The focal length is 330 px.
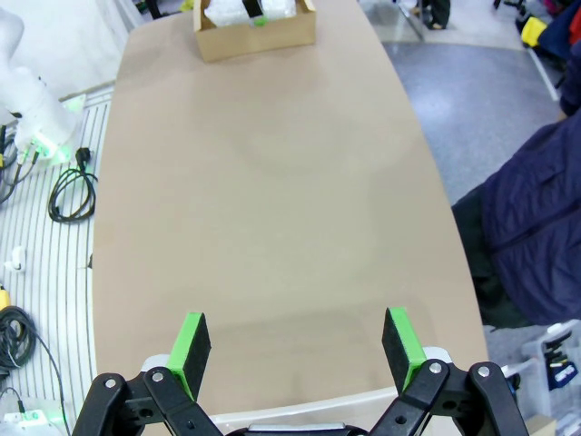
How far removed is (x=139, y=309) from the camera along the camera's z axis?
45.5 centimetres

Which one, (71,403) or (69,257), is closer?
(71,403)

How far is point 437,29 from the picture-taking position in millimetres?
1973

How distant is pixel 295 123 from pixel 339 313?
0.325 metres

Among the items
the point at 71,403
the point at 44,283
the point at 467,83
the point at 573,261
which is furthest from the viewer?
the point at 467,83

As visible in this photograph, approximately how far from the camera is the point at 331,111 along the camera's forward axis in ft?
1.858

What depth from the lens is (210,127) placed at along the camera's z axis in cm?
56.5

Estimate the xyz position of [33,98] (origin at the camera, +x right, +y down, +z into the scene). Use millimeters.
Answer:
(-619, -304, 580)

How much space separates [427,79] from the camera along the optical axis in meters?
1.761

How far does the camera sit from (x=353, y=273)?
46.3 centimetres

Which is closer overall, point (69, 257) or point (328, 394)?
point (328, 394)

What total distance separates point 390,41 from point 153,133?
1.914m

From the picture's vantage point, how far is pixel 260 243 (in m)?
0.485

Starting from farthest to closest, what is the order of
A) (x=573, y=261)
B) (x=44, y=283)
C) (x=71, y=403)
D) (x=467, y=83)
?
1. (x=467, y=83)
2. (x=44, y=283)
3. (x=71, y=403)
4. (x=573, y=261)

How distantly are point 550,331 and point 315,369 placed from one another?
1383 mm

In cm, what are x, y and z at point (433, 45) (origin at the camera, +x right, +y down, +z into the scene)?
(98.2, -122.7, 189.2)

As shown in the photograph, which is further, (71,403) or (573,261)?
(71,403)

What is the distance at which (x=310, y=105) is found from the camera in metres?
0.572

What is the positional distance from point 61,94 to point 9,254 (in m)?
1.545

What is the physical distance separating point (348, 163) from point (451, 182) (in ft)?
3.996

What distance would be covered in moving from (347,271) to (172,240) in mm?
270

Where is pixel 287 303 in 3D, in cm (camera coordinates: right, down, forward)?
(-0.4, 11.0, 45.2)

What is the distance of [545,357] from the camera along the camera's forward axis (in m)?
1.126
